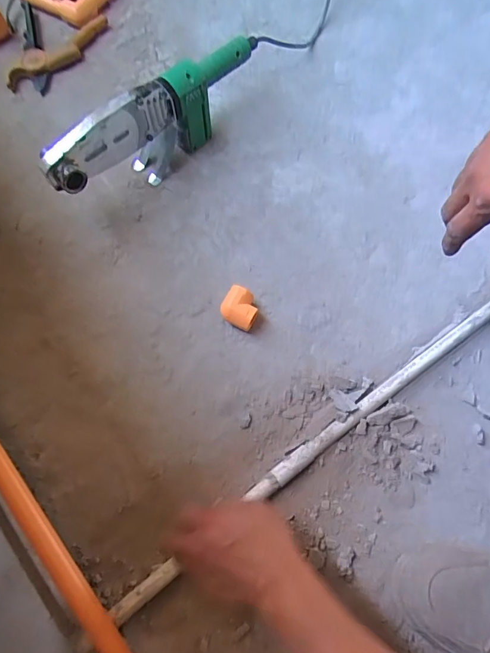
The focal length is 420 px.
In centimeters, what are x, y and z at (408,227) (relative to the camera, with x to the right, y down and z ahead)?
(25.1, -15.0, 64.8)

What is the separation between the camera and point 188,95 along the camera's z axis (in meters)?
0.613

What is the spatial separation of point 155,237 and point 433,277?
0.420 metres

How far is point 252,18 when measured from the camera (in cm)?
80.7

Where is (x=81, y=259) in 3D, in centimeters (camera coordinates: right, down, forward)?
(-24.8, -10.2, 65.5)

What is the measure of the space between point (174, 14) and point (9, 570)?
3.025ft

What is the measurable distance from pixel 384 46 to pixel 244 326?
597mm

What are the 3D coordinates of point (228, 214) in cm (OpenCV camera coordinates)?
(-2.6, -17.3, 66.1)

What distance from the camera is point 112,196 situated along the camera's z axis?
67.8 cm

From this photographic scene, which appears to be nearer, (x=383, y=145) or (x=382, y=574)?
(x=382, y=574)

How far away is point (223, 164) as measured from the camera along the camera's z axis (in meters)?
0.695

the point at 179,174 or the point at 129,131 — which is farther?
the point at 179,174

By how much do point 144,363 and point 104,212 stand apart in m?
0.254

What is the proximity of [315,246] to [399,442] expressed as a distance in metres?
0.307

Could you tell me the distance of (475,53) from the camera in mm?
794

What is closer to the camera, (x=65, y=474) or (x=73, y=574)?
(x=73, y=574)

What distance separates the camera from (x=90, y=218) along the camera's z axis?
67.0 cm

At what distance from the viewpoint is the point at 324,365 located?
0.579 m

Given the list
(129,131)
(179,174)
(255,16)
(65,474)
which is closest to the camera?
(65,474)

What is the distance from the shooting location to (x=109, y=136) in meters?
0.582

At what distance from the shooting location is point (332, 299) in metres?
0.615

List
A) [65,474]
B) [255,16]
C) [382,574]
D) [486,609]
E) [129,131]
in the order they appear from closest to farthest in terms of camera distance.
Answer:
[486,609] < [382,574] < [65,474] < [129,131] < [255,16]

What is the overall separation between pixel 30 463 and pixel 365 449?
0.433m
